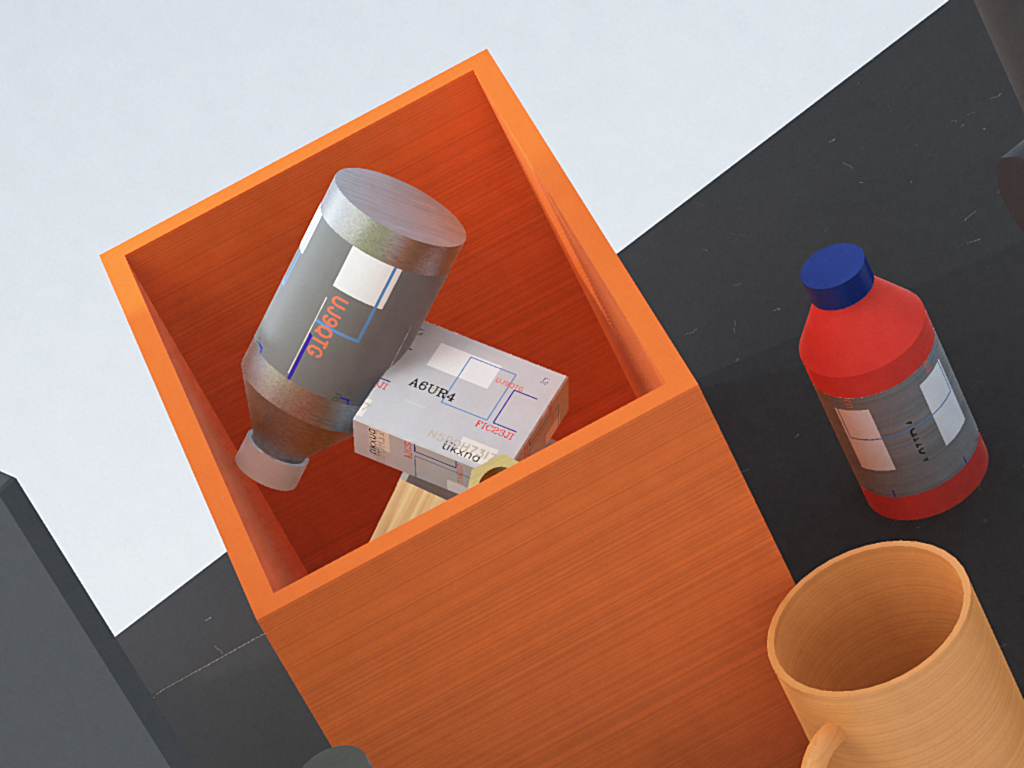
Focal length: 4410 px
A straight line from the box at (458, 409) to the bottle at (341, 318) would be 0.06 metres long.
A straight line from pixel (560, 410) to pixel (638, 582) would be 0.14 metres long.
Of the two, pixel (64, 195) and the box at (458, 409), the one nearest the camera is the box at (458, 409).
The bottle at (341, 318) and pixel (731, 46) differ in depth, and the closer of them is the bottle at (341, 318).
